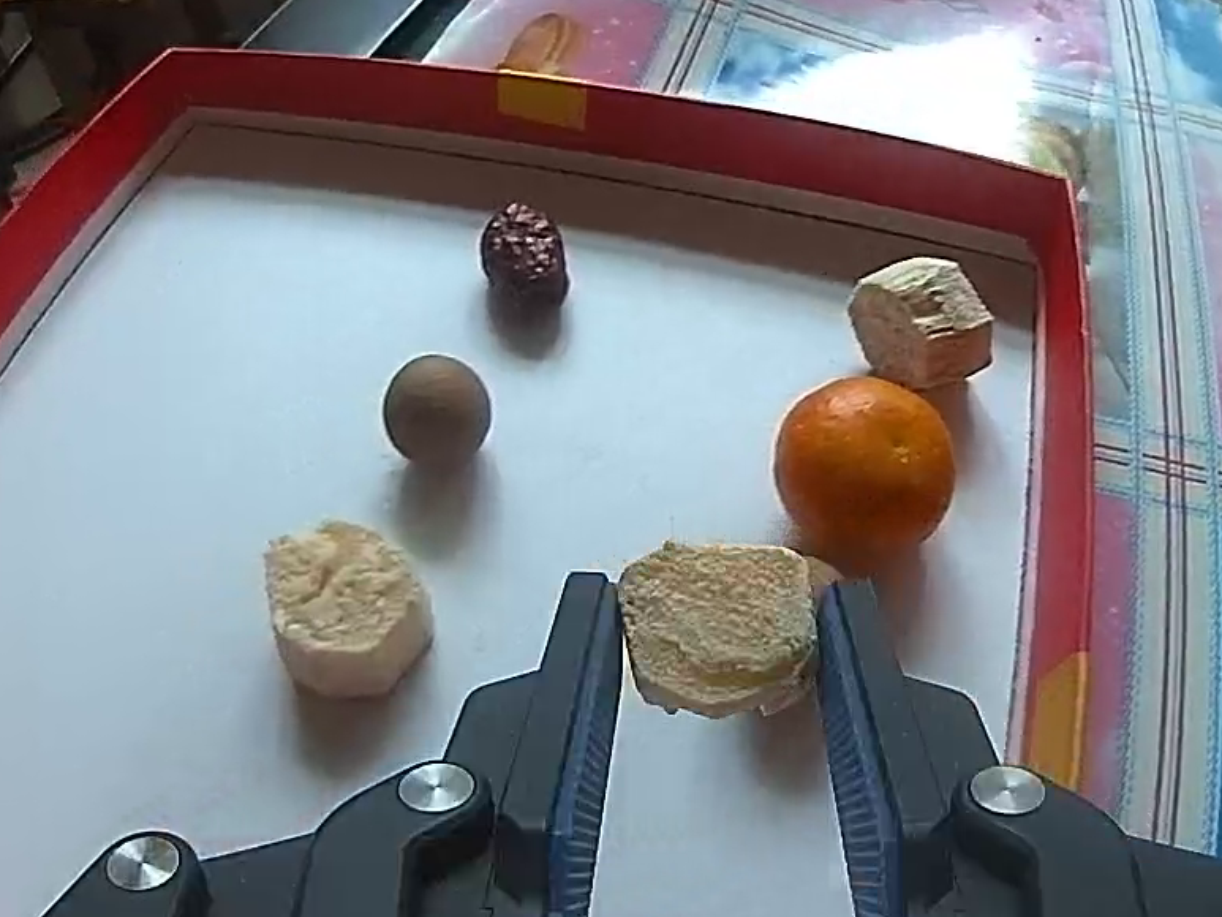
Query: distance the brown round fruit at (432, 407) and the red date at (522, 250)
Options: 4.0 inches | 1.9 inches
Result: 1.9 inches
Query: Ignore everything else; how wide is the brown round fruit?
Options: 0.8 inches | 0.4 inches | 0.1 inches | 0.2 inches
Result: 0.8 inches
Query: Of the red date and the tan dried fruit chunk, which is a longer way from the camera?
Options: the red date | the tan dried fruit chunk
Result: the red date
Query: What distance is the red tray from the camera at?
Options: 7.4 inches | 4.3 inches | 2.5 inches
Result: 7.4 inches
